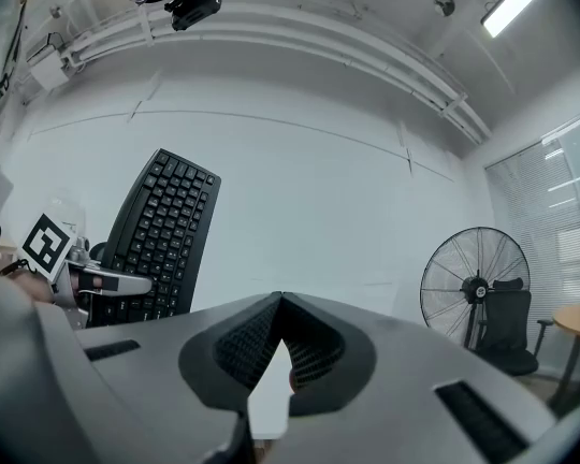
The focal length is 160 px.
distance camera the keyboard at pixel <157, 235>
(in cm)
approx. 21.5 centimetres
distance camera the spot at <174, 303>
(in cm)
approx. 22.4 centimetres
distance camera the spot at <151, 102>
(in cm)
approx. 82.0 centimetres
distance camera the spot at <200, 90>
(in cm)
approx. 93.1 centimetres
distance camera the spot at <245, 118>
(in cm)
approx. 96.3 centimetres
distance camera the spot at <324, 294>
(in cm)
approx. 94.5 centimetres
